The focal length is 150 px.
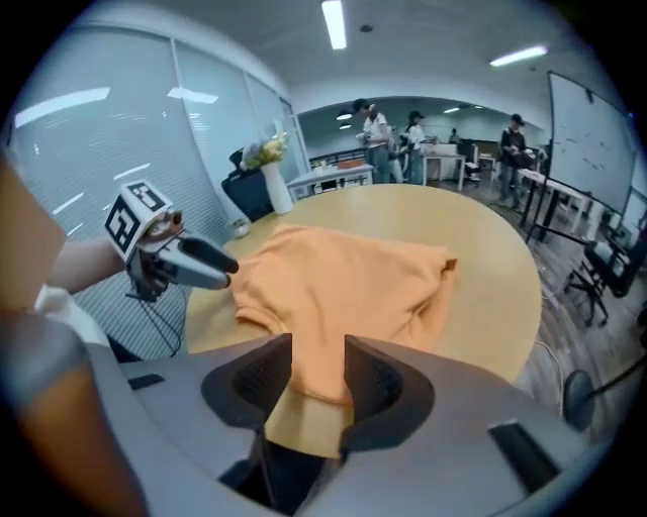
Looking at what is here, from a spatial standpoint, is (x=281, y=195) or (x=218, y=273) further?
(x=281, y=195)

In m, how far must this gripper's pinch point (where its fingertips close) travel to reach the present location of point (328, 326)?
0.056

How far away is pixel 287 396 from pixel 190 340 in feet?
0.735

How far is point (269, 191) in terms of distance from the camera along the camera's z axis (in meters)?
0.636

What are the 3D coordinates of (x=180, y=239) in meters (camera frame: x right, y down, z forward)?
(-0.205, -0.031, 0.176)

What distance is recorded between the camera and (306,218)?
1.830 feet

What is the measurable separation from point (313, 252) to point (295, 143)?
340.1 cm

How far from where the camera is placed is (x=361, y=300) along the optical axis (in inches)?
6.75

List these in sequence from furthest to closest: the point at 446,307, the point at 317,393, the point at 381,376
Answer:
the point at 446,307 > the point at 317,393 > the point at 381,376

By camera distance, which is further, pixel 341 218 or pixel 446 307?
pixel 341 218

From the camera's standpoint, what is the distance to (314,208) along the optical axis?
0.635 metres

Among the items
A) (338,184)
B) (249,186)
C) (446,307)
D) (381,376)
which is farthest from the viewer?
(338,184)

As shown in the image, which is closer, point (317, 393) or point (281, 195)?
point (317, 393)

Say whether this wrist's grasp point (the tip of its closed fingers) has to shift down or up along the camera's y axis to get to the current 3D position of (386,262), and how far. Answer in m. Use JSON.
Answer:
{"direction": "up", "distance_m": 0.052}

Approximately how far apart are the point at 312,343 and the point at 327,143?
4.401 m

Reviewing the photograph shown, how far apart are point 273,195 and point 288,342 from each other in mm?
676

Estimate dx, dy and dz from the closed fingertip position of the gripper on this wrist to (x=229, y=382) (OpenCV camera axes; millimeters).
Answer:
(-28, -5, -62)

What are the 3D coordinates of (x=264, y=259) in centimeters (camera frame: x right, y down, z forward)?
(-11.5, -0.4, 30.4)

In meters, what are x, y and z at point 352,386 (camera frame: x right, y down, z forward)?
(0.024, 0.095, 0.094)

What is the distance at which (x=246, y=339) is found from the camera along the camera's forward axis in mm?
202

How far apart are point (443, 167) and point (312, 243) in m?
4.371

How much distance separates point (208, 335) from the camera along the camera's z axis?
0.220m

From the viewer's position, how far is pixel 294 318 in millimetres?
173

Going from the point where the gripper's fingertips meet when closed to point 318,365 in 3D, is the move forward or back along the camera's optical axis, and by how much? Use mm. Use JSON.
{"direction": "forward", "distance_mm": 29}

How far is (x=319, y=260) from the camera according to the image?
25.1 cm

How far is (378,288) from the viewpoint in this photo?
0.175 m

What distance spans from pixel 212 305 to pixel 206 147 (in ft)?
3.842
